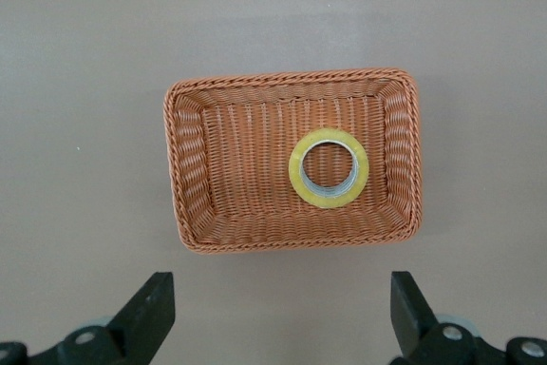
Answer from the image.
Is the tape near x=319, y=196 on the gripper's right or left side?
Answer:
Right
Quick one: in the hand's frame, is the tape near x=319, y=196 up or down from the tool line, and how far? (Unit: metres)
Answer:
Down: 0.044 metres
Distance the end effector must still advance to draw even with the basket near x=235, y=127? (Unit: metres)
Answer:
0.390 metres
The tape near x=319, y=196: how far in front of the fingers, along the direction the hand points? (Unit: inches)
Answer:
13.5 inches
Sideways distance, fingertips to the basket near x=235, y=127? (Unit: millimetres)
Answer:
Left: 97 millimetres
